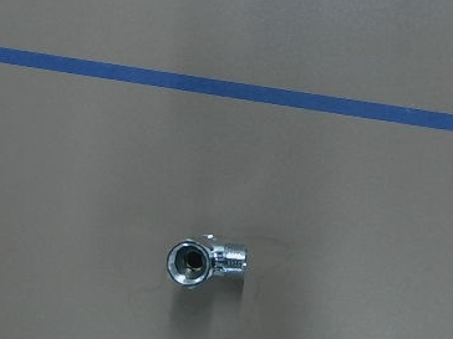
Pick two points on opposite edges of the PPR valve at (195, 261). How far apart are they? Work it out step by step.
True span ≈ 4.7 cm
Opposite edges: (166, 267), (246, 251)
Span in pixels = sqrt((246 - 166)^2 + (267 - 251)^2) = 82 px
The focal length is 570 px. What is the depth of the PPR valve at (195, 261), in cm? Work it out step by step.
Distance from the camera = focal length * true span / span in pixels = 570 * 4.7 / 82 = 32.7 cm
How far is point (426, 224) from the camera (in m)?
0.352
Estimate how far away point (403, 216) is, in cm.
35.4
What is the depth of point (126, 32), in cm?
37.5
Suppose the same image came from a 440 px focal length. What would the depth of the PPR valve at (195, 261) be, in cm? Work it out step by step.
Distance from the camera = focal length * true span / span in pixels = 440 * 4.7 / 82 = 25.2 cm
